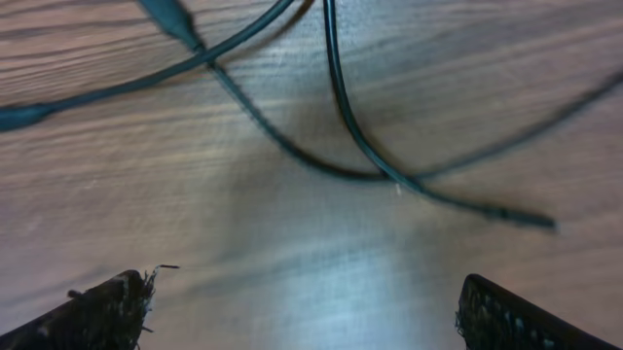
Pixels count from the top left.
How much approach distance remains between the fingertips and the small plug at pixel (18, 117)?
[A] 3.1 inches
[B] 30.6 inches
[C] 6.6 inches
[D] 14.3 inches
A
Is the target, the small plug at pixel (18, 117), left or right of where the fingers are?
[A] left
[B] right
A
